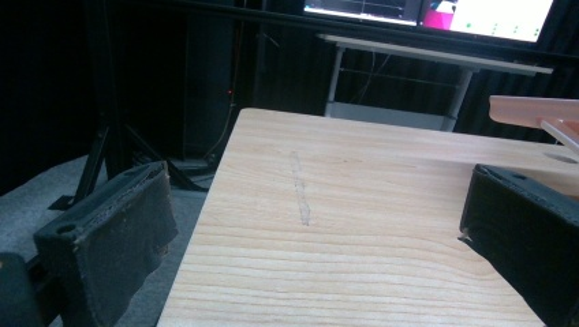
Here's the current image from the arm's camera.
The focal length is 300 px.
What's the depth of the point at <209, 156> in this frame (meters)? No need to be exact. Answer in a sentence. The range from the camera to the point at <209, 156> is 1.43 m.
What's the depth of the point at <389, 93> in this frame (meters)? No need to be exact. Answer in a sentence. The range from the camera to the point at <389, 93> is 1.52 m.
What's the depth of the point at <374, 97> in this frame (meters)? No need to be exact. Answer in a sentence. The range from the camera to the point at <374, 97> is 1.52 m.
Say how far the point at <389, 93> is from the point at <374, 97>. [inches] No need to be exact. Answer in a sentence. The estimated distance from the point at <374, 97> to the point at <389, 93> is 3 in.
